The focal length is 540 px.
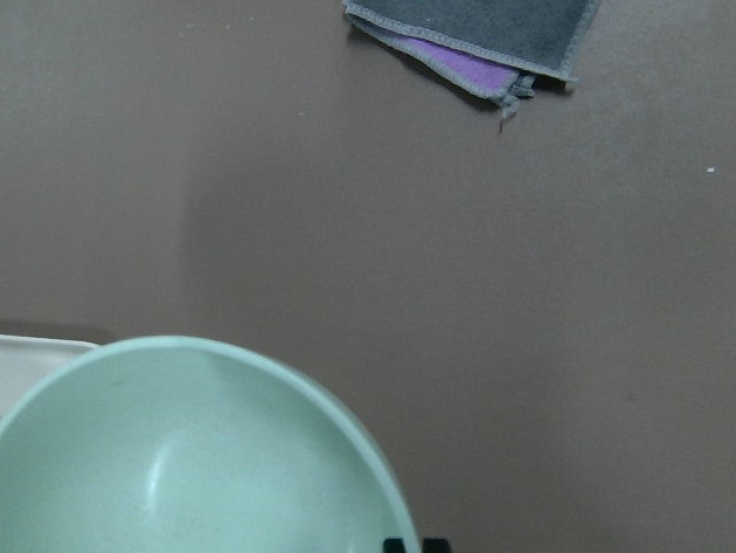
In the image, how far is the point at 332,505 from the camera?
20.6 centimetres

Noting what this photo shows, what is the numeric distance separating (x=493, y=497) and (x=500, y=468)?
0.016 m

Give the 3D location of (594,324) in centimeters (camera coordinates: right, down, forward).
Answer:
(11.8, 2.5, 28.2)

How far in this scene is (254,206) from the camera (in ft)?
1.091

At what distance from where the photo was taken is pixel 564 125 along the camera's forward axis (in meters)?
0.290

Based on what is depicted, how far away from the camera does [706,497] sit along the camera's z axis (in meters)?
0.265

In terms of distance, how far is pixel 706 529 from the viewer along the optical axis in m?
0.265

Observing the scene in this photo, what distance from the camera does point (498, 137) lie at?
298 millimetres

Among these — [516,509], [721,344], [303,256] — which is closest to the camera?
[721,344]

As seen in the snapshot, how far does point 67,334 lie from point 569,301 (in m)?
0.319

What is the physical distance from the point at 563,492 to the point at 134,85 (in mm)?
359

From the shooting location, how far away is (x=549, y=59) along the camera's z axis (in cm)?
28.9

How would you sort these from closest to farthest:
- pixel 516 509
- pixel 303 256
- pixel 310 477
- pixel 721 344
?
pixel 310 477 < pixel 721 344 < pixel 516 509 < pixel 303 256

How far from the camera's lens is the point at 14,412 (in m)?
0.197

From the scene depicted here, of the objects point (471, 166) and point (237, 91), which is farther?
point (237, 91)

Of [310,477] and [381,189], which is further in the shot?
[381,189]

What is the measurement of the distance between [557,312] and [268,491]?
0.564 ft

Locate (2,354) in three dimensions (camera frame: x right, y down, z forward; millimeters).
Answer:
(-253, 54, 374)

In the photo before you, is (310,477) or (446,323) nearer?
(310,477)

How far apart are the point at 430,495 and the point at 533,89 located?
9.05 inches

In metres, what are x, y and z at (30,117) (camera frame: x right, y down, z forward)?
(-0.237, -0.112, 0.378)

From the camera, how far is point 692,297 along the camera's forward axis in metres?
0.271

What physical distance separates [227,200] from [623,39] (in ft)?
0.794
